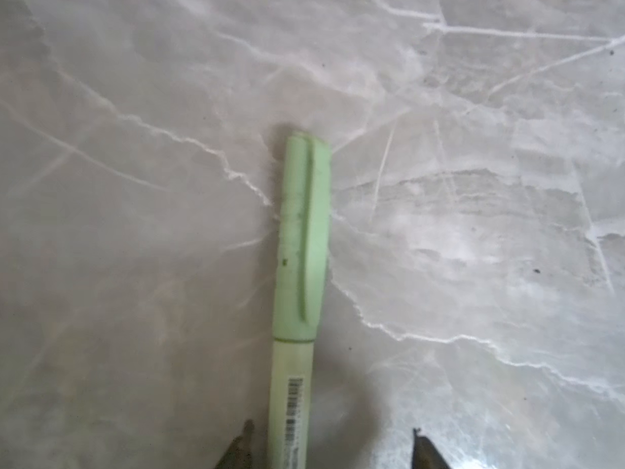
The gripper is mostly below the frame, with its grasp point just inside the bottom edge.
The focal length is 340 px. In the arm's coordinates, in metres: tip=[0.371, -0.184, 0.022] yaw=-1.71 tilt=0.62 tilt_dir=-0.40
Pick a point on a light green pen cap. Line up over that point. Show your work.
Light green pen cap: pixel (303, 223)
Going straight down, the gripper lands at: (320, 447)
Offset right in the picture ≈ -0.005 m
Offset up in the picture ≈ 0.065 m
Picture right, in the arm's axes = (cos(yaw), sin(yaw)) = (cos(-1.71), sin(-1.71)) = (-0.139, -0.990)
Picture up, in the arm's axes = (-sin(yaw), cos(yaw)) = (0.990, -0.139)
Move = offset right × picture right + offset up × picture up = -0.005 × (-0.139, -0.990) + 0.065 × (0.990, -0.139) = (0.065, -0.004) m
New position = tip + move = (0.371, -0.184) + (0.065, -0.004) = (0.436, -0.188) m
Length of the move = √(0.065² + (-0.004)²) = 0.065 m
Lined up already (within 0.02 m)? 0.065 ≥ 0.02, so no
